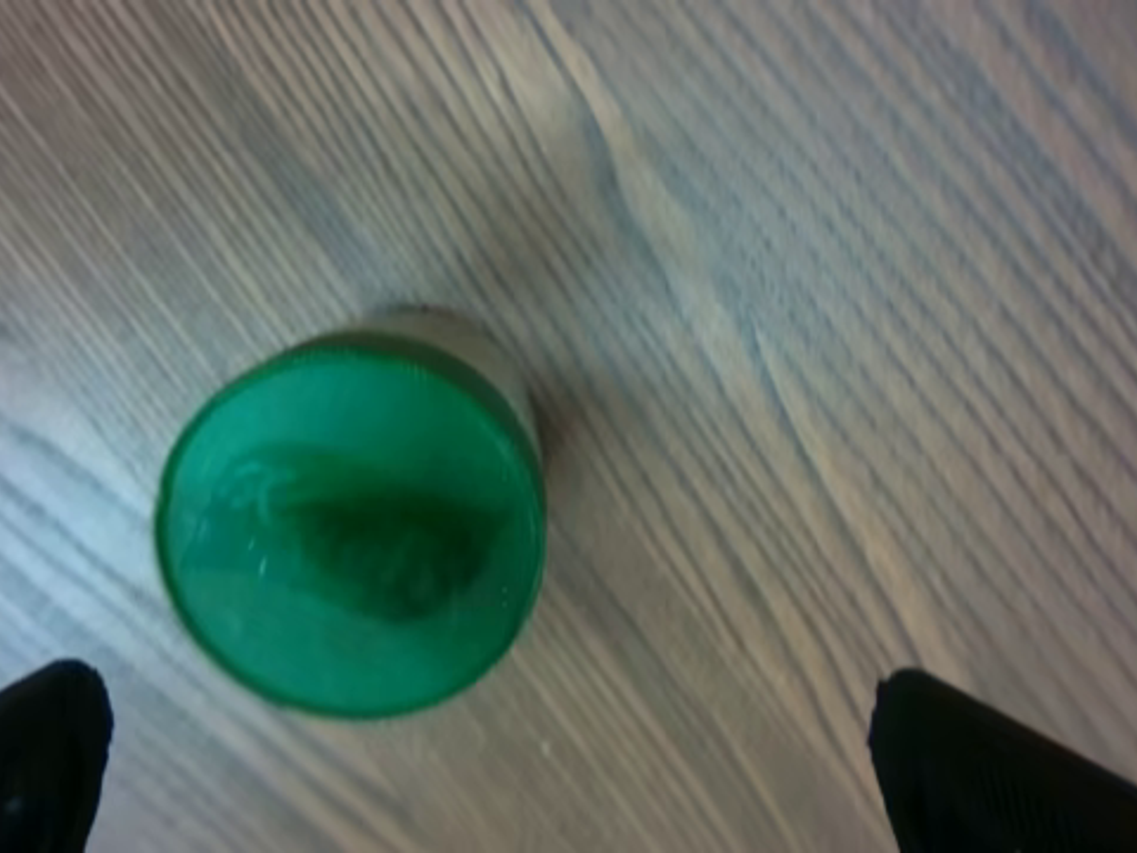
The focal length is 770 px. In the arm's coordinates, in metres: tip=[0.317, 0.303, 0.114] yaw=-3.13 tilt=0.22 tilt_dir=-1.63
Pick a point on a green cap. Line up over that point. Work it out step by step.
Green cap: pixel (354, 501)
Going straight down, the gripper lands at: (504, 592)
Error right in the image ≈ -0.024 m
Error up in the image ≈ 0.016 m
Image right, in the arm's axes = (cos(yaw), sin(yaw)) = (cos(-3.13), sin(-3.13)) = (-1.000, -0.012)
Image up, in the arm's axes = (-sin(yaw), cos(yaw)) = (0.012, -1.000)
Move = error right · image right + error up · image up = -0.024 · (-1.000, -0.012) + 0.016 · (0.012, -1.000) = (0.024, -0.016) m
Goal = tip + move = (0.317, 0.303) + (0.024, -0.016) = (0.341, 0.287) m
Distance to move = √(0.024² + (-0.016)²) = 0.029 m
Lined up already (within 0.02 m)? 0.029 ≥ 0.02, so no
